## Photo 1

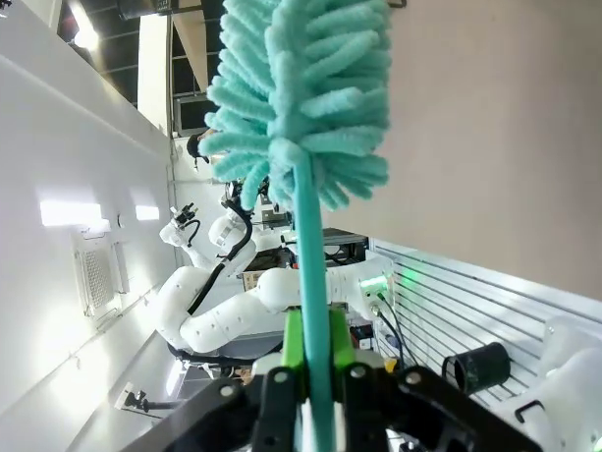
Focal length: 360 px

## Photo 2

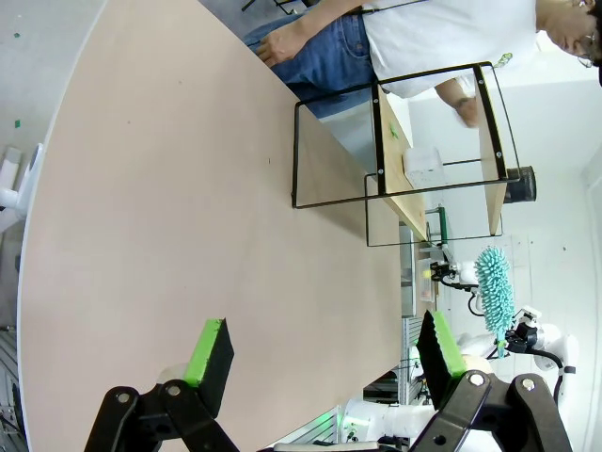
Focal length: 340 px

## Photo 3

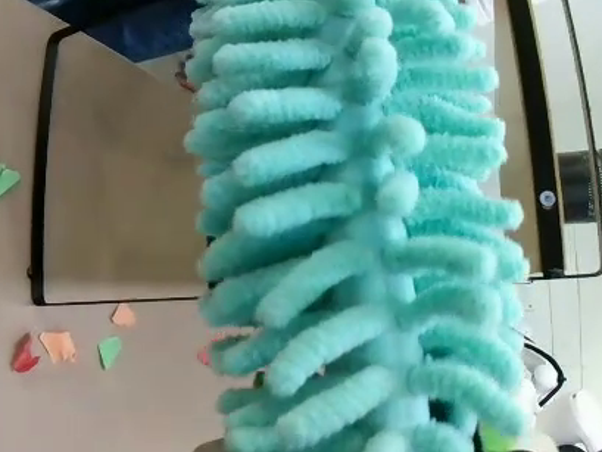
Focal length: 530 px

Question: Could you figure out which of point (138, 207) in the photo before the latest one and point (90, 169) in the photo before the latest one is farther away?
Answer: Point (138, 207) in the photo before the latest one is further away.

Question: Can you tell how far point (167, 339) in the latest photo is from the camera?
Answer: About 0.50 metres.

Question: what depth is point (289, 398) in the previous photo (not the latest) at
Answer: Looks like 0.50 metres.

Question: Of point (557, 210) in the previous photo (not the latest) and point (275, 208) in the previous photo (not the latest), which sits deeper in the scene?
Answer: Point (557, 210) in the previous photo (not the latest) lies farther out.

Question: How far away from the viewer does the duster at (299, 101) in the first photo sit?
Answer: Roughly 0.13 metres from the viewpoint.

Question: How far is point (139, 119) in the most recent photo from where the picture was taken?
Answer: About 0.49 metres.

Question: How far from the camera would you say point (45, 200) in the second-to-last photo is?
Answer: 0.21 metres or so.

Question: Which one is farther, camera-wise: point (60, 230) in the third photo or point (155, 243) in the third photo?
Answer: Point (155, 243) in the third photo sits farther back.

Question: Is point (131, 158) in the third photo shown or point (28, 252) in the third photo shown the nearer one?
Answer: Point (28, 252) in the third photo shown, I think.

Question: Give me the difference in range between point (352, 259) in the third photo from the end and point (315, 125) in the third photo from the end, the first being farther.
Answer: Point (352, 259) in the third photo from the end is 2.60 metres farther back.

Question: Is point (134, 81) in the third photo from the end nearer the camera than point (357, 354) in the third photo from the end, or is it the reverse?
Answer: It looks like point (357, 354) in the third photo from the end is nearer.

